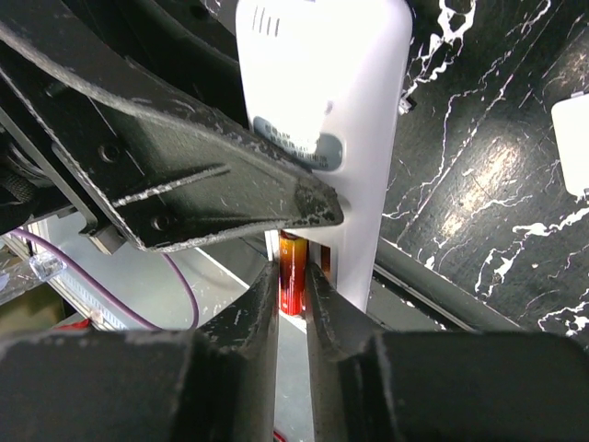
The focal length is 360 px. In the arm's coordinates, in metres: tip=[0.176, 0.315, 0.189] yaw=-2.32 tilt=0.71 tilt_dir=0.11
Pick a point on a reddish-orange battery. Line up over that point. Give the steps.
Reddish-orange battery: at (293, 246)
Going straight down, the gripper lands at: (418, 168)
Gap right in the image ≈ 0.006 m (as if seen from straight overhead; perspective puts the point's pixel left of the landing spot)
Gap up in the image ≈ 0.017 m (as if seen from straight overhead; perspective puts the point's pixel below the landing spot)
Image right, in the arm's axes = (cos(yaw), sin(yaw)) = (cos(-2.32), sin(-2.32)) = (-0.681, -0.732)
Image up, in the arm's axes = (-sin(yaw), cos(yaw)) = (0.732, -0.681)
Move = gap right × image right + gap up × image up = 0.006 × (-0.681, -0.732) + 0.017 × (0.732, -0.681) = (0.008, -0.016) m
Target = tip + move = (0.176, 0.315) + (0.008, -0.016) = (0.184, 0.299) m
Distance to move = √(0.008² + (-0.016)²) = 0.018 m
Lined up before moving (within 0.02 m)? 0.018 < 0.02, so yes
